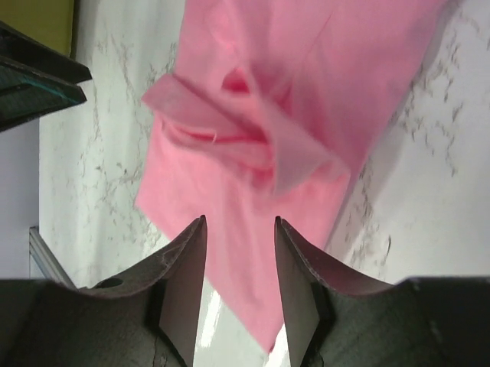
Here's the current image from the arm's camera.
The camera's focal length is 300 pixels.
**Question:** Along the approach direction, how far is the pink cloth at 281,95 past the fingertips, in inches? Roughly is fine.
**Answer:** I'd say 5 in.

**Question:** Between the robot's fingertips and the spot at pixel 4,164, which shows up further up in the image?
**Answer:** The spot at pixel 4,164 is further up in the image.

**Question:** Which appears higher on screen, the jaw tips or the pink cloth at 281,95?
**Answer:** In the frame, the pink cloth at 281,95 appears higher than the jaw tips.

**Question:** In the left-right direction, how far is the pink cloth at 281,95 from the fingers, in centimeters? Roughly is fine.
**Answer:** It comes to 3 cm right.

